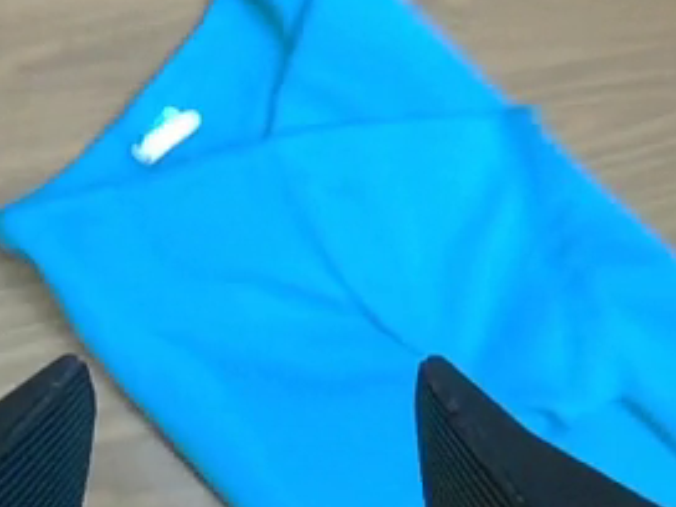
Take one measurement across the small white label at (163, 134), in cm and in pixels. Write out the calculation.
Actual size ~ 3.1 cm
Edges: (138, 160), (189, 109)
Size in pixels = sqrt((189 - 138)**2 + (160 - 109)**2) = 72 px
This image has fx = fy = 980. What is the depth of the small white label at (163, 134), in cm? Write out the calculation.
Distance = focal length * actual size / size in pixels = 980 * 3.1 / 72 = 42.2 cm
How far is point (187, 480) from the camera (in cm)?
38.0
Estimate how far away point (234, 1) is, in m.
0.43
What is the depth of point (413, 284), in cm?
42.2
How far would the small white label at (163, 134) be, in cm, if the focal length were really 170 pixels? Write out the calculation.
Distance = focal length * actual size / size in pixels = 170 * 3.1 / 72 = 7.3 cm
